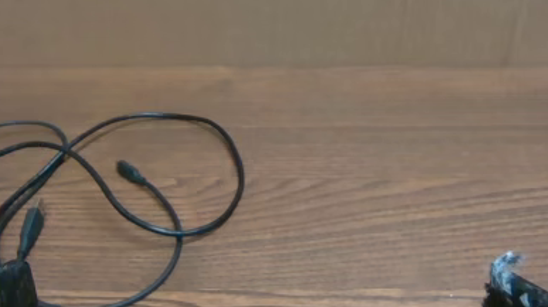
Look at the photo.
left or right to line up w/ the small black plug at (128, 170)? Tell me briefly.

Looks like left.

What's the along-axis gap between the gripper tips and the small black plug at (128, 170)? A rough figure will do. Tell me briefly.

Around 274 mm forward.

